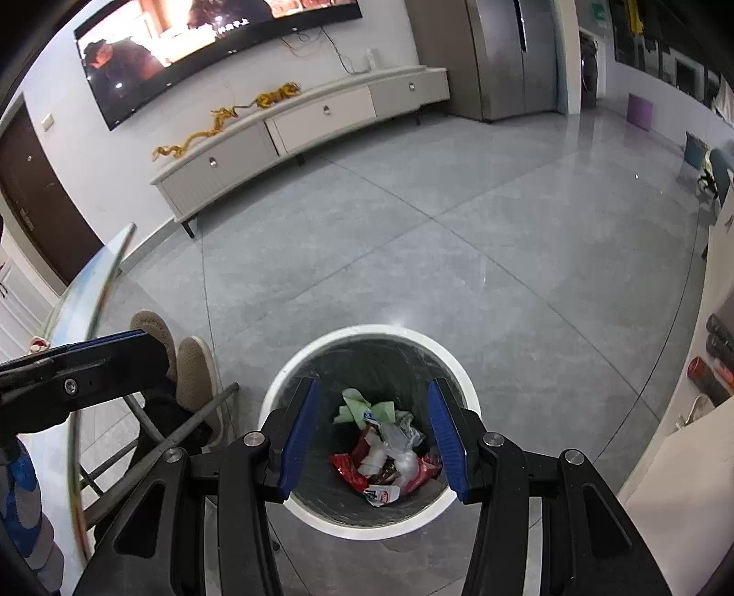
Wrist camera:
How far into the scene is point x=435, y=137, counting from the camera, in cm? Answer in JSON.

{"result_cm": 132.1}

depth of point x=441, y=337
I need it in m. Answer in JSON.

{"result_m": 0.610}

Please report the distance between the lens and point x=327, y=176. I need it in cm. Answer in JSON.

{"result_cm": 124.1}

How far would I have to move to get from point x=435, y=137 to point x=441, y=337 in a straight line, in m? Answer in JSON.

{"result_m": 1.262}

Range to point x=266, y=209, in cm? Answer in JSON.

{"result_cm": 118.5}

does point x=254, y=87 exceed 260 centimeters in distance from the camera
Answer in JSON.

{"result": false}

